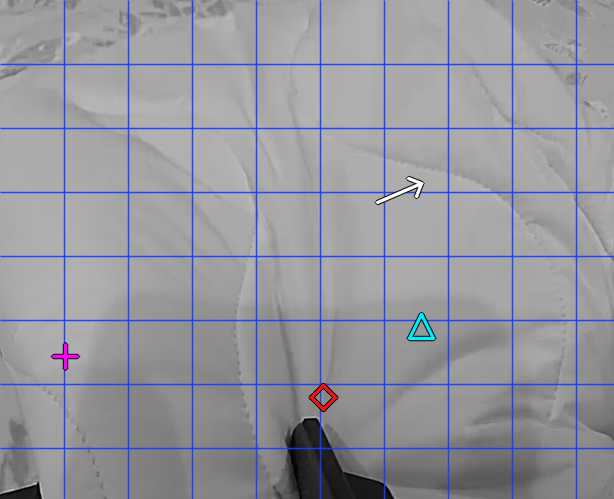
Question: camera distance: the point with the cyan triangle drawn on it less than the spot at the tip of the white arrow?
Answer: Yep.

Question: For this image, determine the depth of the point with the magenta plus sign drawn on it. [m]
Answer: Roughly 0.096 m from the viewpoint.

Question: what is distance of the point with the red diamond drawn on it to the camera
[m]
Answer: It's 0.124 m away.

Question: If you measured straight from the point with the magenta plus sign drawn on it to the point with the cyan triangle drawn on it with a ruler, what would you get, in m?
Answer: Around 0.082 m.

